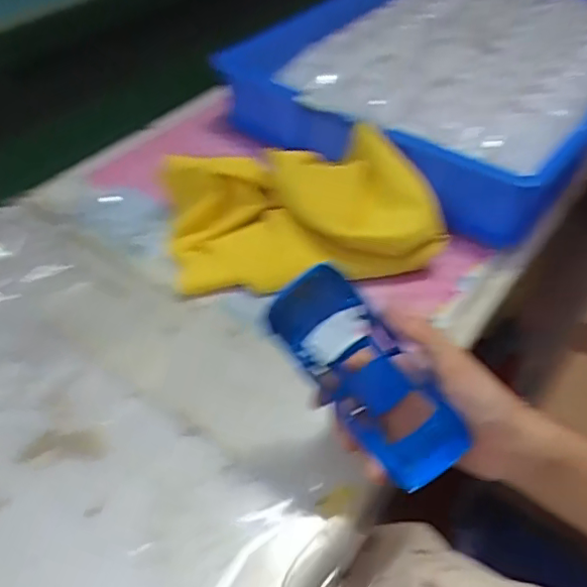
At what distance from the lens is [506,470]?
0.324m

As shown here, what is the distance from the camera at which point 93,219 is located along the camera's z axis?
519 mm

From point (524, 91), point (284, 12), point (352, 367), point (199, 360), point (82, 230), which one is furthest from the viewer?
point (284, 12)

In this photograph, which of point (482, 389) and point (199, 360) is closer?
point (482, 389)

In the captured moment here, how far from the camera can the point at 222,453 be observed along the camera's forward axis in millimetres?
374

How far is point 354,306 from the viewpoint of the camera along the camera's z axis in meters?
0.317

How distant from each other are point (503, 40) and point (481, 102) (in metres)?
0.182

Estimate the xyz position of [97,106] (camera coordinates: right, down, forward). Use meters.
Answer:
(-0.379, -0.362, 1.099)

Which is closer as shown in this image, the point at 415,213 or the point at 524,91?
the point at 415,213

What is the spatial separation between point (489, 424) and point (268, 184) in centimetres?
29.0

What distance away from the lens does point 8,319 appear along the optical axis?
0.431 m

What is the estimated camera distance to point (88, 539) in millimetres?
333

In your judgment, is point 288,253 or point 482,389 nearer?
point 482,389

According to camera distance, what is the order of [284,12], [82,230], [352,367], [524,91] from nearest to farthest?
[352,367]
[82,230]
[524,91]
[284,12]

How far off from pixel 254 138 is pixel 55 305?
0.972ft

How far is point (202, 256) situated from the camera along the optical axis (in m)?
0.495

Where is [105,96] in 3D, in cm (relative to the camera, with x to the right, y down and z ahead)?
(-35.7, -37.4, 107.9)

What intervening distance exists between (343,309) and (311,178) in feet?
0.653

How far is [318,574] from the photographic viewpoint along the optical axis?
32.2 centimetres

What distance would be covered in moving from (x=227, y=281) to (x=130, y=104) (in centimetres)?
75.0

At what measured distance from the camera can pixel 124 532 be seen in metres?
0.336

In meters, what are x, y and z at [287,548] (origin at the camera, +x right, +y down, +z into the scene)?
(-0.003, 0.147, 0.329)

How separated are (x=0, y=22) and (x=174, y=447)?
2.921 ft
